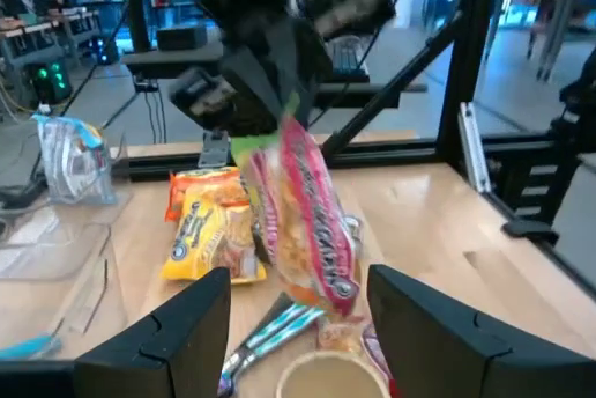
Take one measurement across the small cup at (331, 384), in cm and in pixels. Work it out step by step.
Real span ~ 5.4 cm
Endpoints: (278, 384), (384, 384)
Apparent span = 384 - 278 = 106 px
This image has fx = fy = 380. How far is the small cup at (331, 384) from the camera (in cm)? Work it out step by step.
Distance = focal length * real span / apparent span = 380 * 5.4 / 106 = 19.4 cm
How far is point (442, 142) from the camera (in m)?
0.64
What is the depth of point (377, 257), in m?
0.45
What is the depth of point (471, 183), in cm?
58.5
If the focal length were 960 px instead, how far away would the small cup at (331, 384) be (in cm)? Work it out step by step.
Distance = focal length * real span / apparent span = 960 * 5.4 / 106 = 48.9 cm
